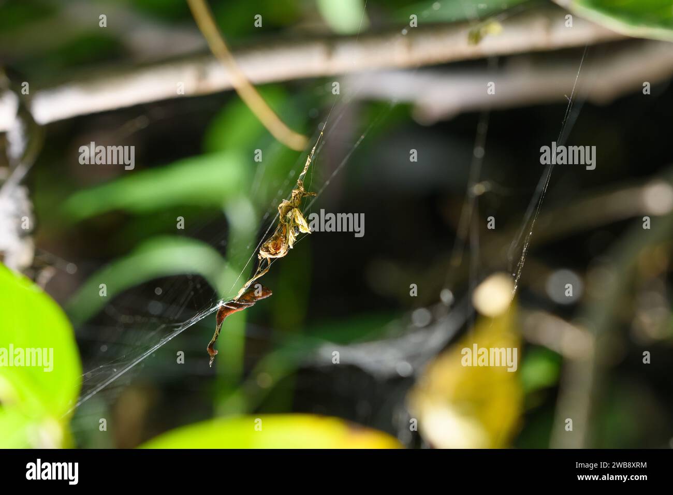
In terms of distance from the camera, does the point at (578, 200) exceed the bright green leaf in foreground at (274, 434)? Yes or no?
Yes
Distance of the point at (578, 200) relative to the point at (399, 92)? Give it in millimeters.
Somewhere around 58 mm.
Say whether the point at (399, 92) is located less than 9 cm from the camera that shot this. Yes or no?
No
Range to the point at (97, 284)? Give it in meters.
I'd estimate 0.200 m.
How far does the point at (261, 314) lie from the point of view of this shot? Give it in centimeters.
Close to 21.4 cm.
